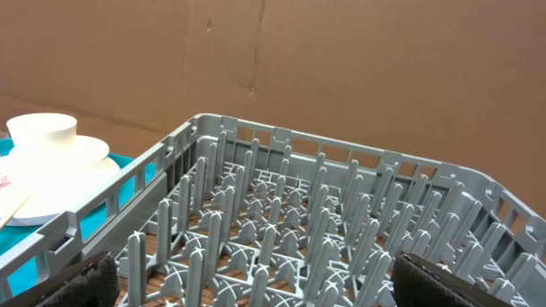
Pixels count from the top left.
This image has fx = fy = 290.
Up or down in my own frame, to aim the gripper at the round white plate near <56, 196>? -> Down.
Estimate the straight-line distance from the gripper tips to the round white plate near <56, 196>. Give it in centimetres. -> About 35.8 centimetres.
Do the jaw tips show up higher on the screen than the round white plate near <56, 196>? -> No.
